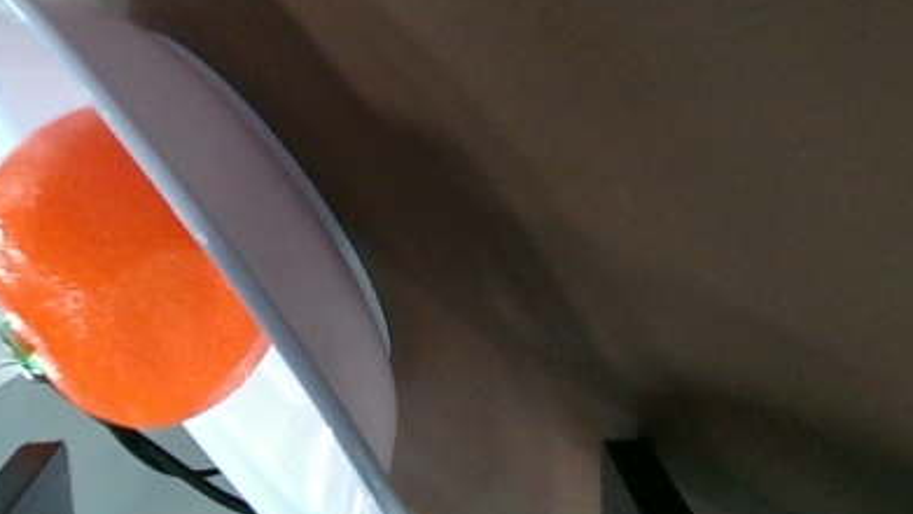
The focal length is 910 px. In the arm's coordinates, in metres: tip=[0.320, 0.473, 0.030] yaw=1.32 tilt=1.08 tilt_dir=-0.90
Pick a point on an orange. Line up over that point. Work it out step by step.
Orange: pixel (103, 272)
Spot straight below the gripper: (462, 343)
Gap right in the picture ~ -0.052 m
Gap up in the picture ~ 0.014 m
Picture right, in the arm's axes = (cos(yaw), sin(yaw)) = (cos(1.32), sin(1.32)) = (0.248, 0.969)
Picture up, in the arm's axes = (-sin(yaw), cos(yaw)) = (-0.969, 0.248)
Move = gap right * picture right + gap up * picture up = -0.052 * (0.248, 0.969) + 0.014 * (-0.969, 0.248) = (-0.026, -0.047) m
Goal = tip + move = (0.320, 0.473) + (-0.026, -0.047) = (0.294, 0.426) m
Distance to move = sqrt((-0.026)**2 + (-0.047)**2) = 0.054 m
Lined up before the move (within 0.02 m)? 0.054 >= 0.02, so no
